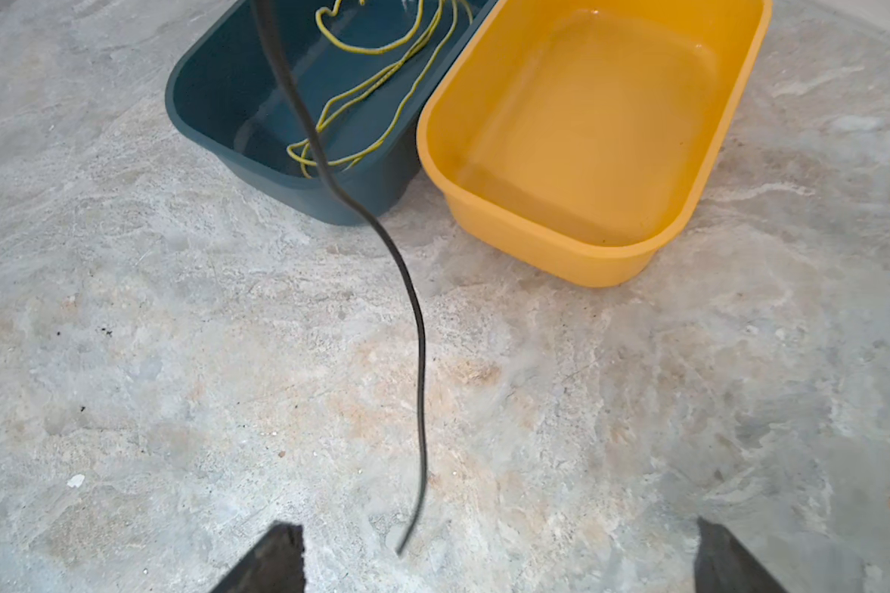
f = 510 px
Toward which side of the photo does the teal bin at (231, 113) have to be moved to sit in line with the gripper? Answer: right
Would moving the gripper left take it away from the yellow bin at (579, 110)? True or false? Answer: true
Would the fingertips stop short of the yellow bin at (579, 110) with the gripper advancing 40 cm? True or false? Answer: false
